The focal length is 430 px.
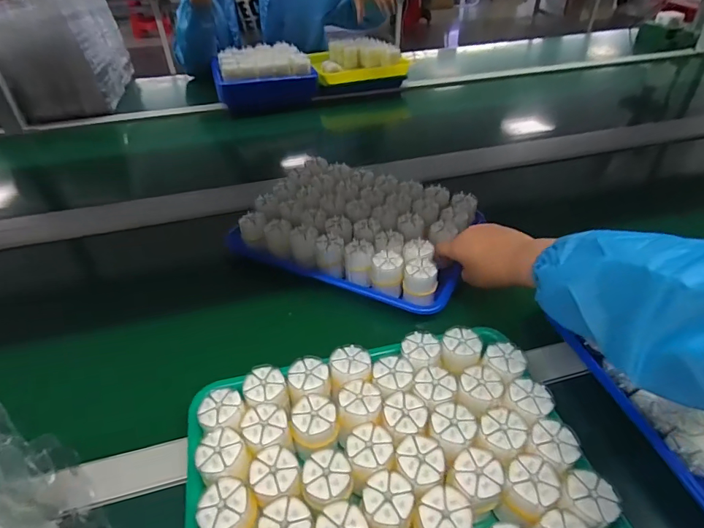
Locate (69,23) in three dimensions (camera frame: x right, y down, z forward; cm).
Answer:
(-63.6, -54.2, 97.8)

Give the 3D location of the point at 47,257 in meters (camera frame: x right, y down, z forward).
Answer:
(-1.547, -0.031, 2.204)

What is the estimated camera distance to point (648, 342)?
11.61 inches

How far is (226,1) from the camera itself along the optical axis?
1286 mm

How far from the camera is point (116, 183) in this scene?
49.06 inches

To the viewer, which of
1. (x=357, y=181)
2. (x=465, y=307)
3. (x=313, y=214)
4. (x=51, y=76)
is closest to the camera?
(x=465, y=307)

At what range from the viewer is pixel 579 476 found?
1.079ft

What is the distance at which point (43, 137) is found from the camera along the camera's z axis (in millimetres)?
1056

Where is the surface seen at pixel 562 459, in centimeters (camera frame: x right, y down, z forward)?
(16.4, 15.2, 33.8)

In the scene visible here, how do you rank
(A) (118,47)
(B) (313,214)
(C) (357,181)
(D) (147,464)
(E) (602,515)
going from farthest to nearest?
(A) (118,47) > (C) (357,181) > (B) (313,214) > (D) (147,464) > (E) (602,515)

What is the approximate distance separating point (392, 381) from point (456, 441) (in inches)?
2.96

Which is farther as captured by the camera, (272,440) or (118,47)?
(118,47)

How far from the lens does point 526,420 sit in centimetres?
36.4

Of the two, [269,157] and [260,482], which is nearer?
[260,482]

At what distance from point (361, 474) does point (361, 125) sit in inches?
44.10

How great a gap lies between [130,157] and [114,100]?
170mm

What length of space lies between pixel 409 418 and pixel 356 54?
1161 mm

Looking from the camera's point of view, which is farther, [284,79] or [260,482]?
[284,79]

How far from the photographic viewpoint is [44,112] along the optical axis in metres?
1.040

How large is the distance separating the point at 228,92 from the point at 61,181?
50.2cm

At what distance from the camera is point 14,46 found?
3.125 feet

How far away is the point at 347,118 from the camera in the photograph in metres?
1.244

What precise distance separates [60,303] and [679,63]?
2946 millimetres
